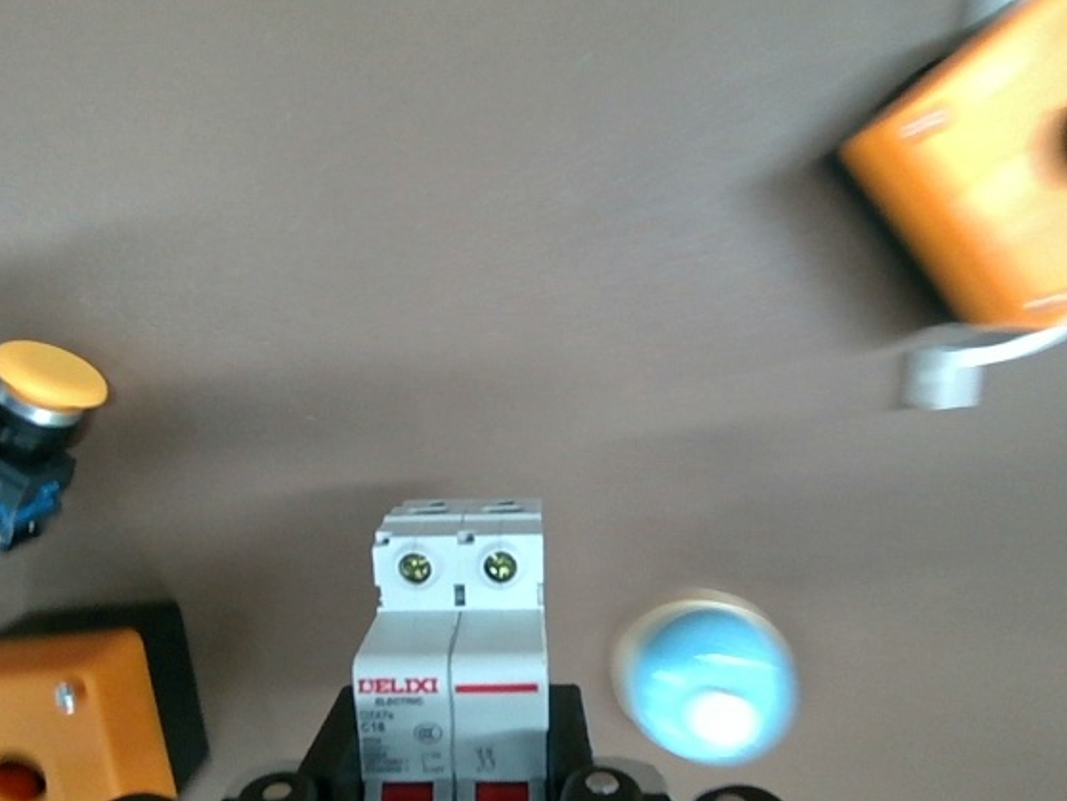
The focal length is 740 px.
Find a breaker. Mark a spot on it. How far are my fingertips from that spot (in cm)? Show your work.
Where the fingertips would meet: pixel (458, 723), depth ~ 16.4 cm
Breaker: pixel (450, 666), depth ~ 13.5 cm
Ahead = object depth - fingertip depth = 13.5 - 16.4 = -2.9 cm
Right of the fingertips ~ 0.0 cm
Down from the fingertips ~ -2.1 cm
Total distance = sqrt(ahead**2 + right**2 + down**2) = sqrt((-2.9)**2 + 0.0**2 + (-2.1)**2) = 3.6 cm
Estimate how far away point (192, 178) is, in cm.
27.4
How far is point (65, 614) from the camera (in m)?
0.303
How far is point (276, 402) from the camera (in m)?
0.290
